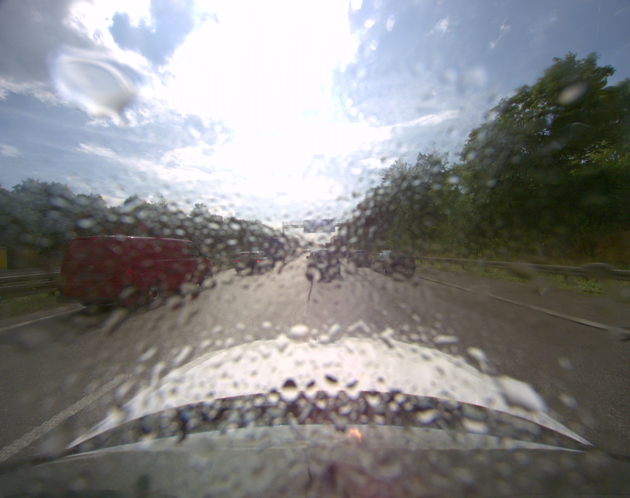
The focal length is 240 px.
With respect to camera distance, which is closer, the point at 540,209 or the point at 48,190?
the point at 540,209

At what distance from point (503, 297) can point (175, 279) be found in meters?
10.1

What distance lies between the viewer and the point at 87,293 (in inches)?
223

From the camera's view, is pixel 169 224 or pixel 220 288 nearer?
pixel 220 288

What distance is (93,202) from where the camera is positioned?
6305 cm

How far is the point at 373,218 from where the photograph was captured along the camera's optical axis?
68.4m

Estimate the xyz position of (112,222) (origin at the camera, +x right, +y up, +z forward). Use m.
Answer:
(-61.86, 7.55, 70.48)

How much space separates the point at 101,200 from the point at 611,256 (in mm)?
93430

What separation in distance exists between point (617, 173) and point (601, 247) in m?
6.38

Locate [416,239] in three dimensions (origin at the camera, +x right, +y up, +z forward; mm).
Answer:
(13980, 1206, 33767)

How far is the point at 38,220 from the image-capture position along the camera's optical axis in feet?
147

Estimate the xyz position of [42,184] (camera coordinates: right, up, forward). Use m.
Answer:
(-55.47, 12.39, 47.19)

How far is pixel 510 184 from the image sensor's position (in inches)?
610

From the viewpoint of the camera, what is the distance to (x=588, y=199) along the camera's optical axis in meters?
13.8

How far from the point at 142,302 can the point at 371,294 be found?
21.3 feet

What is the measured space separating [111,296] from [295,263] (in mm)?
20682

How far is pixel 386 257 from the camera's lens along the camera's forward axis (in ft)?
41.5

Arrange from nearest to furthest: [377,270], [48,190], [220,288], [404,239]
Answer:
1. [220,288]
2. [377,270]
3. [404,239]
4. [48,190]

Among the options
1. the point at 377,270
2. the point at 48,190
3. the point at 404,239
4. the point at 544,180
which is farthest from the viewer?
the point at 48,190

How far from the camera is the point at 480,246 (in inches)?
719

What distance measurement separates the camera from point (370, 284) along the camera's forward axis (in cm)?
976

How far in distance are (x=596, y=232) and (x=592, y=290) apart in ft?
23.6

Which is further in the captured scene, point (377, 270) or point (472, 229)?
point (472, 229)
